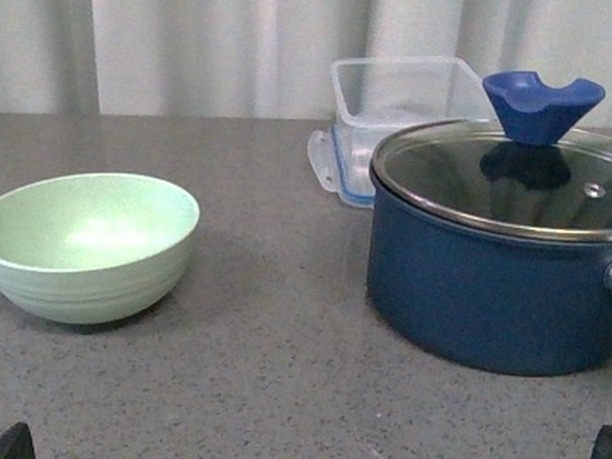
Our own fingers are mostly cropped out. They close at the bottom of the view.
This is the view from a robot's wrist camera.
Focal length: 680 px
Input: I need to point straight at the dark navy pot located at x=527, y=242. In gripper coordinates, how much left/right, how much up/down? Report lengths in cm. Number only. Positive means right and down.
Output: [12.1, 6.5]
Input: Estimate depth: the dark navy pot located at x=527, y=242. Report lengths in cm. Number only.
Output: 30.7
